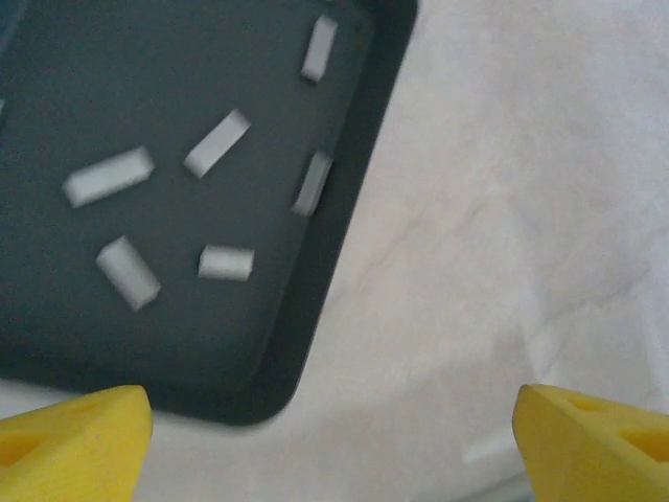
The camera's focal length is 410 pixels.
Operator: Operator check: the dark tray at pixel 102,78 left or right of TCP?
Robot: My answer: left.
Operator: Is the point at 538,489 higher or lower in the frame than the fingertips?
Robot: The point at 538,489 is lower in the frame.
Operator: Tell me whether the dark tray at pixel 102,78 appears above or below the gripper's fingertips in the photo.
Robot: The dark tray at pixel 102,78 appears above the gripper's fingertips in the photo.
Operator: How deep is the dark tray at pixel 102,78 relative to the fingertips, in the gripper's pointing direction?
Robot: 5.9 inches.
